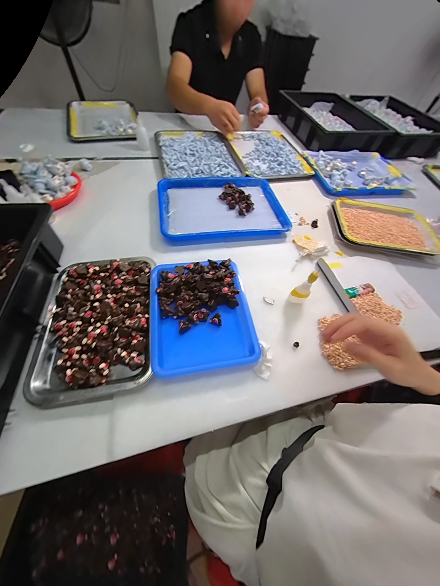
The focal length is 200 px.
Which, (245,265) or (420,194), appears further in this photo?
(420,194)

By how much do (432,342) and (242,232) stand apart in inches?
18.17

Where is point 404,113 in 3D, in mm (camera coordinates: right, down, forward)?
(895, -871, 979)

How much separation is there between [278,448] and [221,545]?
0.149 meters

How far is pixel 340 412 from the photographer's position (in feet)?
1.014

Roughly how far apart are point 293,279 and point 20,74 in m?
2.104

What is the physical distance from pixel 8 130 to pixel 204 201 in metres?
0.668

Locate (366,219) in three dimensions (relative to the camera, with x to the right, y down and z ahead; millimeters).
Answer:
(415, -209, 572)

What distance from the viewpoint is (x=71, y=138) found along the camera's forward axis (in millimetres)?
679

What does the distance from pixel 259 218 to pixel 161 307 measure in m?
0.373

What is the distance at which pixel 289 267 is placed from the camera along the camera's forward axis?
47.0cm

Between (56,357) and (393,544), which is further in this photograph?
(56,357)

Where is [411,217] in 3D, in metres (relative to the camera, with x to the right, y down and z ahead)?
(0.569, -0.227, 0.600)

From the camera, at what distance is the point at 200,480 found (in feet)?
1.096

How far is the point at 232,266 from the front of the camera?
422mm

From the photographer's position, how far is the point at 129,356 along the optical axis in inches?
12.29

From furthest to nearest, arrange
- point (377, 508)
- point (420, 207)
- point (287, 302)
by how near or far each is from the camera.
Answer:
point (420, 207) → point (287, 302) → point (377, 508)

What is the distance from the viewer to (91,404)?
0.298 meters

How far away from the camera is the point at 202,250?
477mm

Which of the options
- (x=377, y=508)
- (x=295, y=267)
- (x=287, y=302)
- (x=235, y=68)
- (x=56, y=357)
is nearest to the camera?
(x=377, y=508)

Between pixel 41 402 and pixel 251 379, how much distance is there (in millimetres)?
303

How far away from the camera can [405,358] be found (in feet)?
0.756

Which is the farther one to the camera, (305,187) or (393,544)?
(305,187)
